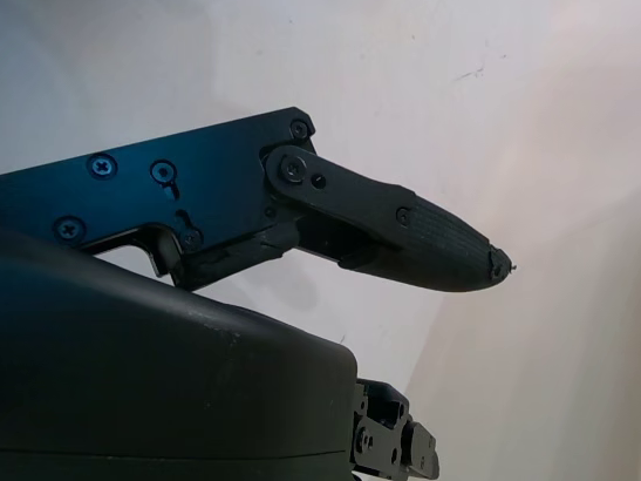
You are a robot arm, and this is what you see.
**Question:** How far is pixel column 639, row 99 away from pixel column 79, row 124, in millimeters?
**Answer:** 1275 millimeters

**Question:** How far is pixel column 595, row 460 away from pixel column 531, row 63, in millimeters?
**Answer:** 676 millimeters

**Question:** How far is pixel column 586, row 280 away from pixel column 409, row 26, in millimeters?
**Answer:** 705 millimeters

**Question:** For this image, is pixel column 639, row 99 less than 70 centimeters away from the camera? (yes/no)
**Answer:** no

